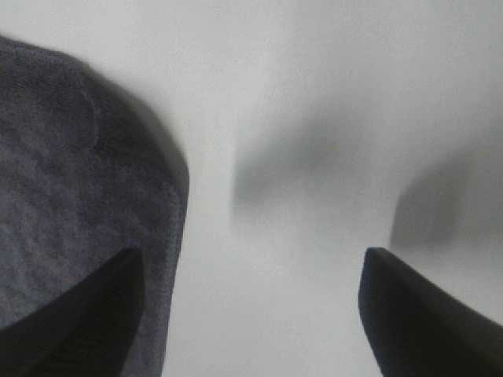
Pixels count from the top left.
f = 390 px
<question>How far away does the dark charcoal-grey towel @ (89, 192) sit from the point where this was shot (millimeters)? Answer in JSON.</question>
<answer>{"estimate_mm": 188}</answer>
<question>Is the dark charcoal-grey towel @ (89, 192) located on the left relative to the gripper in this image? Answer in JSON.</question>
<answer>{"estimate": true}</answer>
